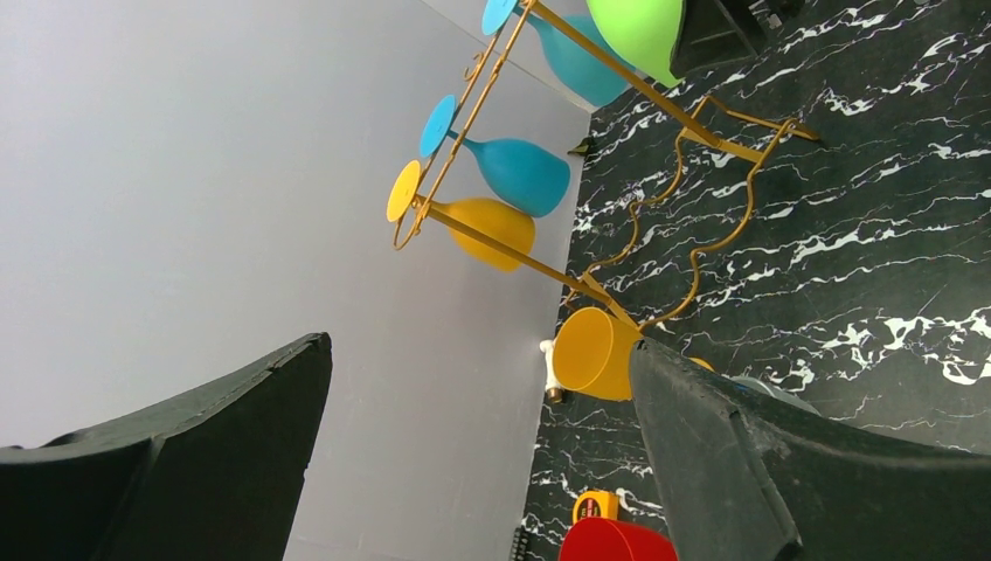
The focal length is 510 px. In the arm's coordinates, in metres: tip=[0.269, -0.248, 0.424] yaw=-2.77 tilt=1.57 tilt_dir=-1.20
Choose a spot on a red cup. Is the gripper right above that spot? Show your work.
Red cup: at (600, 540)
Spot straight below the gripper: (987, 541)
Error right in the picture ≈ -0.212 m
Error up in the picture ≈ 0.020 m
Picture right, in the arm's axes = (cos(yaw), sin(yaw)) = (cos(-2.77), sin(-2.77)) = (-0.932, -0.363)
Picture up, in the arm's axes = (-sin(yaw), cos(yaw)) = (0.363, -0.932)
Move = error right * picture right + error up * picture up = -0.212 * (-0.932, -0.363) + 0.020 * (0.363, -0.932) = (0.205, 0.058) m
New position = tip + move = (0.269, -0.248) + (0.205, 0.058) = (0.474, -0.190) m
Length of the move = sqrt(0.205^2 + 0.058^2) = 0.213 m
Lined up (within 0.02 m)? 0.213 >= 0.02, so no
